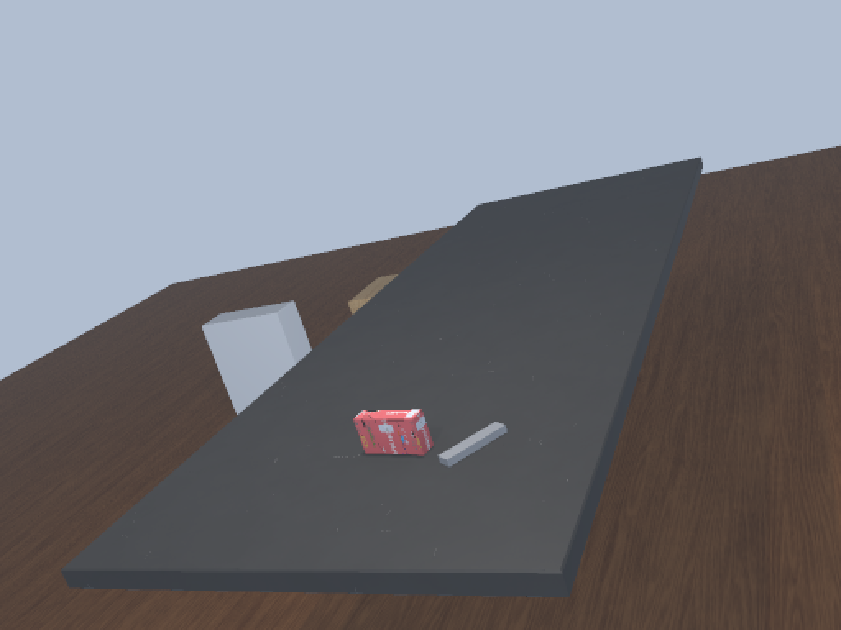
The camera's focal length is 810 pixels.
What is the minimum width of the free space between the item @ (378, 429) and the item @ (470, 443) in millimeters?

35 millimetres

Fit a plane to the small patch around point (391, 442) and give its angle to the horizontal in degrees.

90 degrees

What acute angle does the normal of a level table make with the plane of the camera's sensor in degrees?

17 degrees

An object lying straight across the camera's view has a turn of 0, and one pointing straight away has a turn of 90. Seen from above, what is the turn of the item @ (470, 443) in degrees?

33 degrees

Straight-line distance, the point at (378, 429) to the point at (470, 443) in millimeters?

123 millimetres

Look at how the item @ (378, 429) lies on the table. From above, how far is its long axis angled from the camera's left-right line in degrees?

32 degrees

